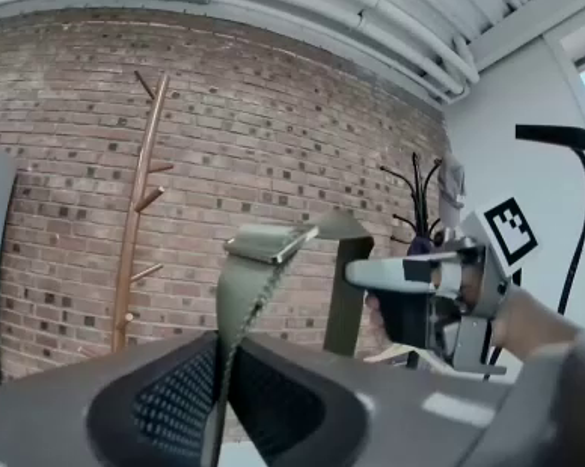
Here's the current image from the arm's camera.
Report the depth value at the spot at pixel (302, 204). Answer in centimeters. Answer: About 103cm.
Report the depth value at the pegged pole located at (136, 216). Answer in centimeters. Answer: About 44cm.
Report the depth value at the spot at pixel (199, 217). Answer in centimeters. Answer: About 82cm.
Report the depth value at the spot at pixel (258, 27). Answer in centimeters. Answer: About 104cm.
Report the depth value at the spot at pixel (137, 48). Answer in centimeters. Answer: About 72cm.
